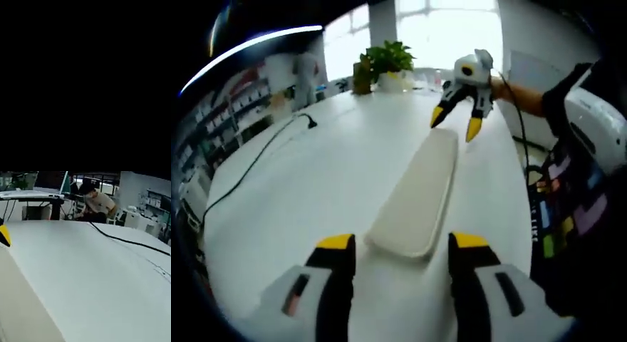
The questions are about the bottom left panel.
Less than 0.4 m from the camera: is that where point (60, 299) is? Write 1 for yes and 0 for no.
1
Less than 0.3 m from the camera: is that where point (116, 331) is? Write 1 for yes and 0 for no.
1
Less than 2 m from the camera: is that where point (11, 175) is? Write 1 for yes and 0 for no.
0
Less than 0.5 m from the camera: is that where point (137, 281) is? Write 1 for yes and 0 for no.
1
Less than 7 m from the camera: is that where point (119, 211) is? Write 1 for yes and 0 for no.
1
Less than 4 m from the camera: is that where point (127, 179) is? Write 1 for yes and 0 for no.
0
